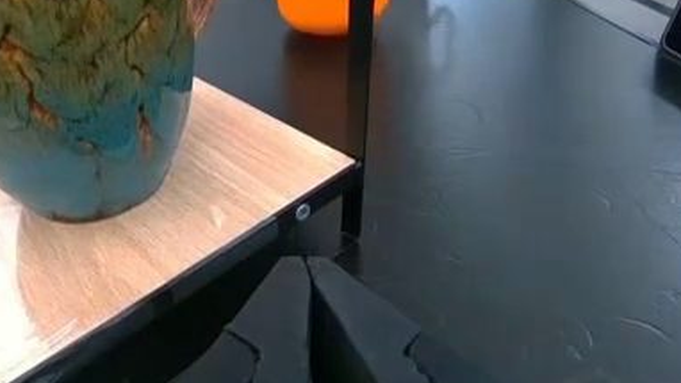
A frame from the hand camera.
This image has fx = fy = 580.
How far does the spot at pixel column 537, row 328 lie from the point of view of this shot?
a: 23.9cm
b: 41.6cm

a

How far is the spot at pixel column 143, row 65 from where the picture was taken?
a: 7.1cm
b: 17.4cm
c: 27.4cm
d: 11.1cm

b

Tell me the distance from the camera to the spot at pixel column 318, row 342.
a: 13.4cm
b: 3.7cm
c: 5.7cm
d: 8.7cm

d

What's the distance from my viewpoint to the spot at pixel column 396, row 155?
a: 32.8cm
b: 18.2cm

a

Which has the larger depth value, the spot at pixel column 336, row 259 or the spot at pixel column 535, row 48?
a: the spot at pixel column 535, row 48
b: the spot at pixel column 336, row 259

a

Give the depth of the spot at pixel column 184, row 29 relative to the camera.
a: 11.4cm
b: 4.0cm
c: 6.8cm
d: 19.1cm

d

